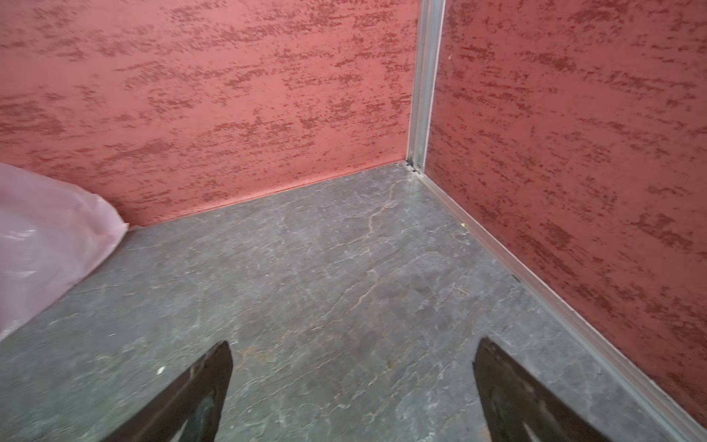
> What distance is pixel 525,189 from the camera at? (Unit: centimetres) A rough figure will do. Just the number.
38
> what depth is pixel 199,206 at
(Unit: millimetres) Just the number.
514
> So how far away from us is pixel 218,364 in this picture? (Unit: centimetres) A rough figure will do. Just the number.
9
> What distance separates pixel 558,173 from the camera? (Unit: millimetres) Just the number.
325
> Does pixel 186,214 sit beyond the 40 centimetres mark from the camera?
yes
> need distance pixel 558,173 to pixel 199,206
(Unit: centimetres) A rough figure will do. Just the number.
61
